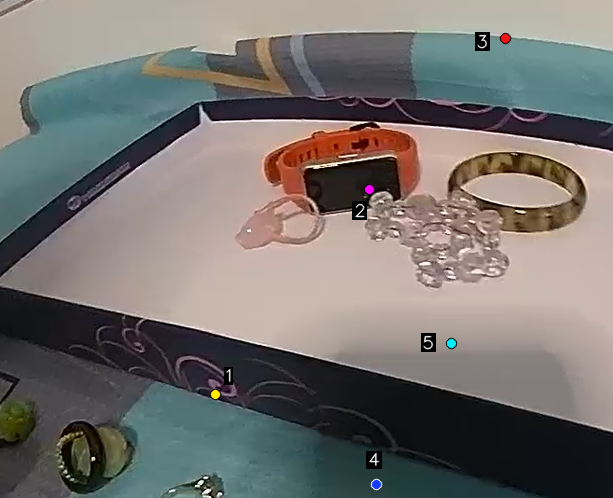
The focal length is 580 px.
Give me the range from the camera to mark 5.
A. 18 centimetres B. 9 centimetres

A.

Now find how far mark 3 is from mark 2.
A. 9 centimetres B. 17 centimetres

B.

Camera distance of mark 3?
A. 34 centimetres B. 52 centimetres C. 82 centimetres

A.

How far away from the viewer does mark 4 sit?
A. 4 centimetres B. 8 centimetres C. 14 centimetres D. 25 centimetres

C.

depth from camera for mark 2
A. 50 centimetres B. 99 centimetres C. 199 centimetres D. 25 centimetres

D.

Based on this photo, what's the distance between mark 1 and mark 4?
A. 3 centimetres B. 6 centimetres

B.

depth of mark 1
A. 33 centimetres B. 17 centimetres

B.

